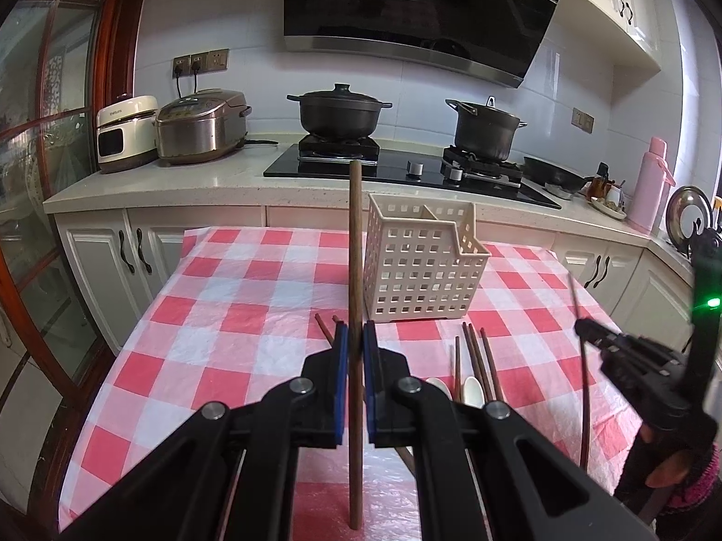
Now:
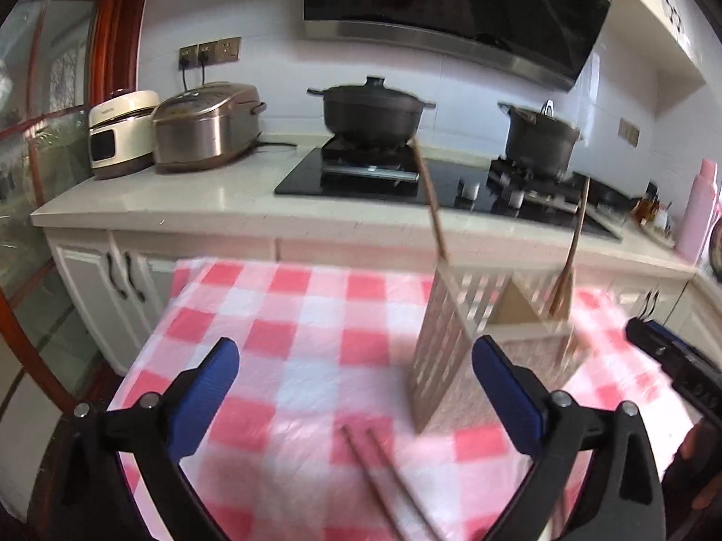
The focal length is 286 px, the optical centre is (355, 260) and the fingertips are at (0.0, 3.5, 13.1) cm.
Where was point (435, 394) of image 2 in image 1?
[371, 277]
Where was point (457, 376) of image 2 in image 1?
[380, 253]
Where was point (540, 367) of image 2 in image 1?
[443, 255]
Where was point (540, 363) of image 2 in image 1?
[441, 250]
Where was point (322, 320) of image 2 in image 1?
[301, 258]
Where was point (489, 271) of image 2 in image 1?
[407, 201]
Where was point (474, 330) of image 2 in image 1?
[383, 217]
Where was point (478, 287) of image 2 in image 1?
[400, 212]
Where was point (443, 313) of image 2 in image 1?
[373, 222]
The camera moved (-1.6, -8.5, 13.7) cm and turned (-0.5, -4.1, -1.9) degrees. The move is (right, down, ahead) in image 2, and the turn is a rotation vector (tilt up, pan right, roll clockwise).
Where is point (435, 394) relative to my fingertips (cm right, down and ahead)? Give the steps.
Same point in image 1: (371, 277)
Lens distortion: too large to triangulate
Estimated depth: about 19.7 cm
Right of the camera: about 6.1 cm
Down from the camera: about 10.3 cm
From the fingertips = (right, down, depth) - fingertips = (6.1, 10.3, 19.7) - (0.0, 3.5, 13.1) = (6.1, 6.8, 6.6) cm
Would closing now pinch that exact spot? no
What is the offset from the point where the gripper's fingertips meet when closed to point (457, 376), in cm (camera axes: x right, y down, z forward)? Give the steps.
Same point in image 1: (380, 253)
Lens distortion: too large to triangulate
Estimated depth: about 16.6 cm
Right of the camera: about 6.6 cm
Down from the camera: about 7.5 cm
From the fingertips = (right, down, depth) - fingertips = (6.6, 7.5, 16.6) - (0.0, 3.5, 13.1) = (6.6, 4.0, 3.5) cm
Would closing now pinch that exact spot? no
